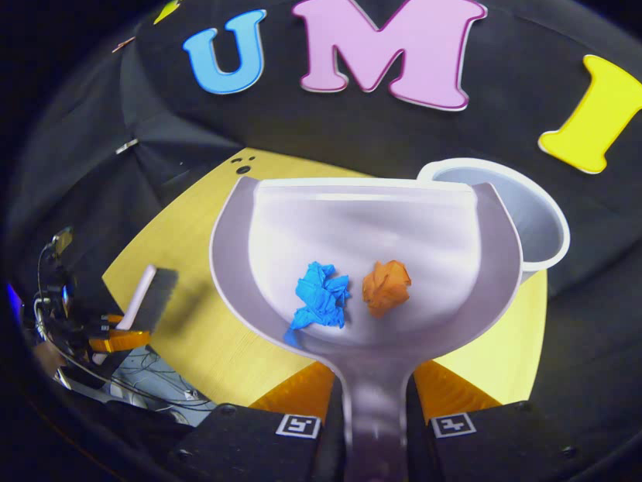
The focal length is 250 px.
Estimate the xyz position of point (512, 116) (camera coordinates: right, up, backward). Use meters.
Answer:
(0.313, 0.255, -0.281)

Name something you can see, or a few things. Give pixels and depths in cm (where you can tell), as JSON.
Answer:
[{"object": "crumpled blue paper scrap", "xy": [318, 295], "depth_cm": 16.1}, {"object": "pale translucent plastic dustpan", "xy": [372, 240], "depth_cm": 18.2}, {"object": "yellow wooden desktop", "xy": [186, 317], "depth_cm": 47.2}, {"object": "ribbed white garbage bin", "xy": [533, 218]}]

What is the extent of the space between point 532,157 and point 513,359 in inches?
17.20

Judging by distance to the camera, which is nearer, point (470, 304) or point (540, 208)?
point (470, 304)

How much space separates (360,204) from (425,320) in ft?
0.360

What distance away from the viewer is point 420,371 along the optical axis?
0.105 m

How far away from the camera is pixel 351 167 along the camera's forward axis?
2.125 feet

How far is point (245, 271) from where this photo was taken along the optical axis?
173mm

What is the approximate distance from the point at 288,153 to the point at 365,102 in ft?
1.122

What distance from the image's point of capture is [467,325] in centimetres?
11.7

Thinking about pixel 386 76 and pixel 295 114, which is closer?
pixel 386 76

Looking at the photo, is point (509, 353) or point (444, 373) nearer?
point (444, 373)

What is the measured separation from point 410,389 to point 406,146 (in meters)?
0.529

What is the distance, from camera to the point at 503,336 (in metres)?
0.329

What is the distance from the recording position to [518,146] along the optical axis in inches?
12.46

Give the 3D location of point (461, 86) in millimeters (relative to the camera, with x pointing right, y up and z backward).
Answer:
(221, 311, -299)

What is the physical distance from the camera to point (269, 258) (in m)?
0.186

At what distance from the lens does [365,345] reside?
0.480 ft
